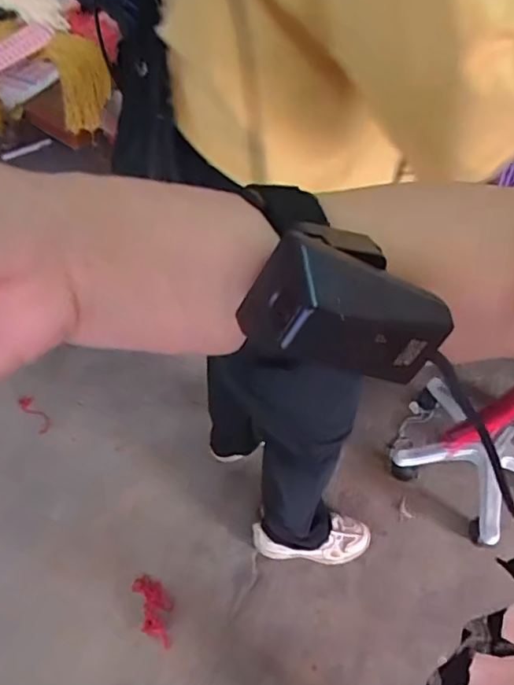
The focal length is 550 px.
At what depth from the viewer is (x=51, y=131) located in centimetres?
171.1

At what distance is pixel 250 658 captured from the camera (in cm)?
103.5

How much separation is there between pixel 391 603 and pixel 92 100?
1.271m

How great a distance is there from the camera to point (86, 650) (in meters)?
0.992

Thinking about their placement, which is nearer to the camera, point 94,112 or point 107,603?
point 107,603

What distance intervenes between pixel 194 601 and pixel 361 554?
0.360 m

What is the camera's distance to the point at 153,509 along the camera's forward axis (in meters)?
1.140

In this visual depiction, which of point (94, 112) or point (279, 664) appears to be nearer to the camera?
point (279, 664)

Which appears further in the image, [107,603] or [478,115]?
[107,603]

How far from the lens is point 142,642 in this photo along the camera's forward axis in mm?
1025

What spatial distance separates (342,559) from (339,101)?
96.2 centimetres

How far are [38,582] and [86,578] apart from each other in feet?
0.281

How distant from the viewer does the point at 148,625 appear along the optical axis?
1045 mm

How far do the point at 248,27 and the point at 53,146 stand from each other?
1.609 meters

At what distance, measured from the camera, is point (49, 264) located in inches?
6.13

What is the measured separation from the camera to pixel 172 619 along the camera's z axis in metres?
1.055

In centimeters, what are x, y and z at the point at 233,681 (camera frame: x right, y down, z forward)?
(-4.4, 62.8, 101.6)

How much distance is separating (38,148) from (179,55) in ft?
5.015

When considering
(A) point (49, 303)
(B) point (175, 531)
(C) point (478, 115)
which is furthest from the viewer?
(B) point (175, 531)

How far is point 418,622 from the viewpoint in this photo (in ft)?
3.615

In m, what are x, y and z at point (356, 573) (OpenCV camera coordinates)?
(0.207, 0.484, 1.153)

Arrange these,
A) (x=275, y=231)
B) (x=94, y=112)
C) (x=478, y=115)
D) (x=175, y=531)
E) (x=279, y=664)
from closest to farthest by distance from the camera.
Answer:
1. (x=275, y=231)
2. (x=478, y=115)
3. (x=279, y=664)
4. (x=175, y=531)
5. (x=94, y=112)

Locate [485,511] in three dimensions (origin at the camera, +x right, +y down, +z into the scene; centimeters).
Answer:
(49.3, 36.6, 119.7)
